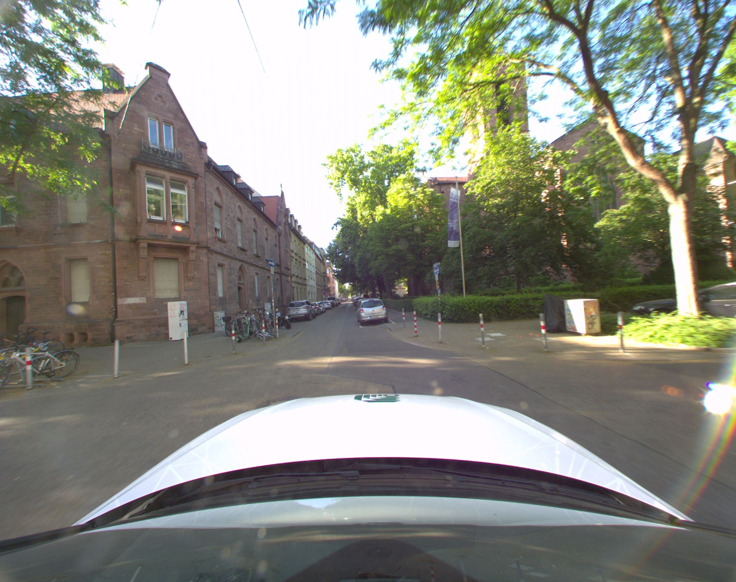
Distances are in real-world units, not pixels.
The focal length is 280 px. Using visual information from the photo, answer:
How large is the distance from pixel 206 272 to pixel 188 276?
0.91 meters

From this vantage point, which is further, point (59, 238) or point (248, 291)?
point (248, 291)

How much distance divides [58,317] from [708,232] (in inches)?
1407

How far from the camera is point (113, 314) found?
12408mm

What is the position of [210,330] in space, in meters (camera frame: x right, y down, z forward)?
(-8.66, 2.17, 14.69)

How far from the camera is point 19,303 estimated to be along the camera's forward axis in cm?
1302

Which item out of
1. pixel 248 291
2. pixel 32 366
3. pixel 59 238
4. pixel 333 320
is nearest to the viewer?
pixel 32 366

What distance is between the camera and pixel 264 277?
25.2m

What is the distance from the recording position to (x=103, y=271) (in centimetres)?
1250

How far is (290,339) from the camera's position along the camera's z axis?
11558 millimetres

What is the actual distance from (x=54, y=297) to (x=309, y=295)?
36.8 m

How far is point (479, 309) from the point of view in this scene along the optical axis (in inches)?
495

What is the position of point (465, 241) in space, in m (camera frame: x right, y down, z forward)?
(5.64, -2.88, 16.89)

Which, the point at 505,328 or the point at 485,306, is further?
the point at 485,306

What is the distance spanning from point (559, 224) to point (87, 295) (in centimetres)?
2444

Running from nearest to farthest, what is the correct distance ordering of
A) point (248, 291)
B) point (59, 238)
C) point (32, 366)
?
point (32, 366), point (59, 238), point (248, 291)

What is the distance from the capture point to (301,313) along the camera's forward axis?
2153cm

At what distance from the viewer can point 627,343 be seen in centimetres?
728

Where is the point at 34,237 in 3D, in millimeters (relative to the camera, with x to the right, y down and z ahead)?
(-15367, -2340, 12509)

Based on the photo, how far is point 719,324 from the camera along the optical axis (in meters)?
7.03

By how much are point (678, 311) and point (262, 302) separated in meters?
24.6

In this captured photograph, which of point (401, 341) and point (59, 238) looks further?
point (59, 238)

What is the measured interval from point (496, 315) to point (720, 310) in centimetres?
663
